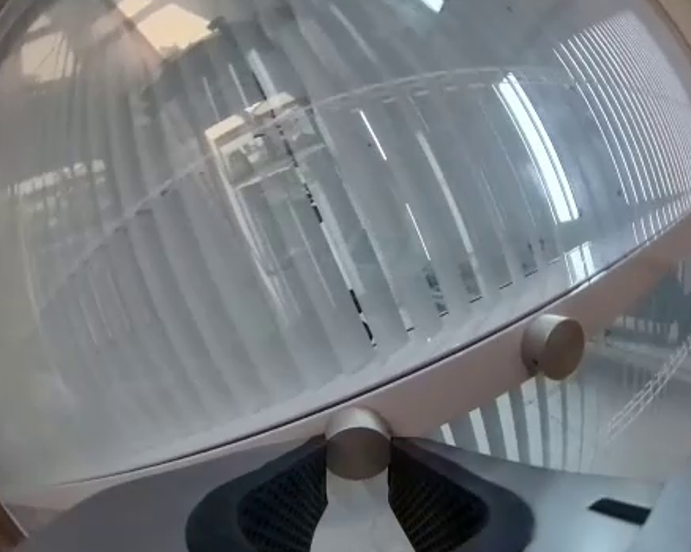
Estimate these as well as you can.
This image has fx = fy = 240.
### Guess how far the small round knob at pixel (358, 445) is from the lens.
8.4 cm

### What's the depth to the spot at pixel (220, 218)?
11.5 cm

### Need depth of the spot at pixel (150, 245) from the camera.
11.4 cm

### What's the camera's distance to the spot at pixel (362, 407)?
9.6 cm

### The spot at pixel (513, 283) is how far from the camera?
11.4 cm

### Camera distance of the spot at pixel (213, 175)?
11.7 cm

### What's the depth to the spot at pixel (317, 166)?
11.9 cm

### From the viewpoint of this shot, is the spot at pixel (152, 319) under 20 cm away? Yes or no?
yes

